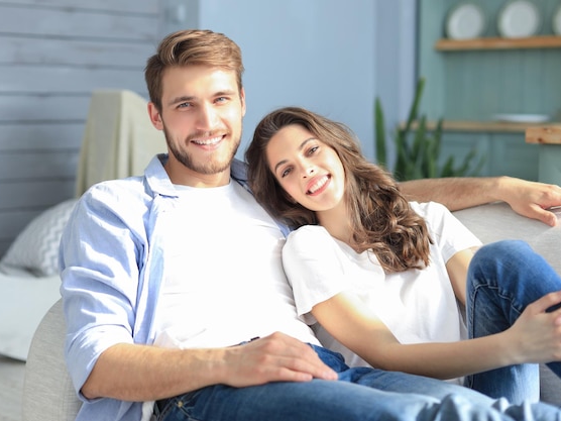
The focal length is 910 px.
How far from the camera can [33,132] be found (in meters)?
4.58

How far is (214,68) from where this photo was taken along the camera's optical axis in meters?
2.12

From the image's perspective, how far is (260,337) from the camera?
1.84 meters

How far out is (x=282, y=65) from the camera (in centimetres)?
529

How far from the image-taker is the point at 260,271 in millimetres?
2048

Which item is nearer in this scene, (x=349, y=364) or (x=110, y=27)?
(x=349, y=364)

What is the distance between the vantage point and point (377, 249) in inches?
81.5

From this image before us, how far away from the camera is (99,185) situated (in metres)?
2.04

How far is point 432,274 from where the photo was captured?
206cm

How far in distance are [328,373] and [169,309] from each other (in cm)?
44

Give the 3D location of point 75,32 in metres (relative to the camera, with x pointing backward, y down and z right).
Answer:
(-4.67, -0.91, -1.05)

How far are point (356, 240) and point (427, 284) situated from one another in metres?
0.20

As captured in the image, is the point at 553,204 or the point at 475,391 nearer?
the point at 475,391

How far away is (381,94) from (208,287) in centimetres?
411

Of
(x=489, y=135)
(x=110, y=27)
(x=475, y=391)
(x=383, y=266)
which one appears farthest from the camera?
(x=489, y=135)

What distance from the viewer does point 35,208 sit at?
15.3 ft

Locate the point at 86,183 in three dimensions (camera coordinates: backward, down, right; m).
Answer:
(-4.41, -0.13, -0.94)

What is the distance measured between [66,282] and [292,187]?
22.2 inches

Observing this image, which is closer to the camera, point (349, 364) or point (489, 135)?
point (349, 364)

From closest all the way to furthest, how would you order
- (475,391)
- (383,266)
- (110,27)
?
1. (475,391)
2. (383,266)
3. (110,27)

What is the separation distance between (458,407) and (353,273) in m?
0.63

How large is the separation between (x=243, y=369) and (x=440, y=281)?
0.60 m

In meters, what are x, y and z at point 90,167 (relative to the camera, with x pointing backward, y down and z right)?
(-4.37, -0.21, -0.91)
